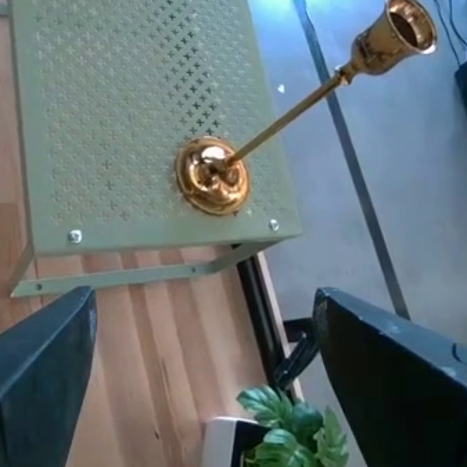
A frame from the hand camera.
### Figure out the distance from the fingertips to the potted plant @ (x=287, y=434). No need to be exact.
31 centimeters

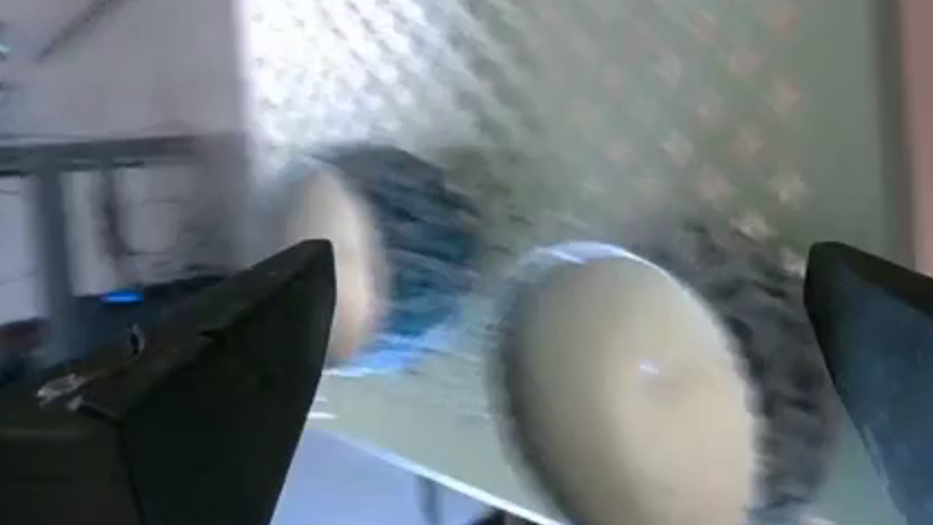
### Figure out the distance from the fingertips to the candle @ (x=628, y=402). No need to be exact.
3 centimeters

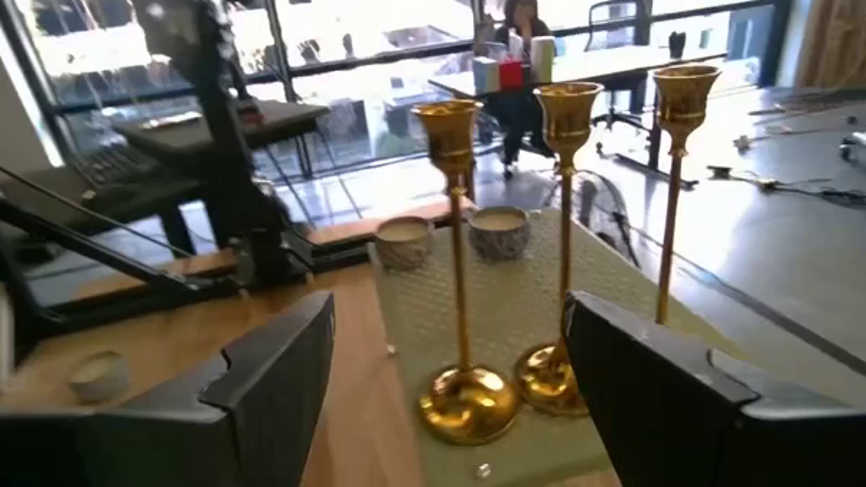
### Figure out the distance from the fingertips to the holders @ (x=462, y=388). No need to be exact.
20 centimeters

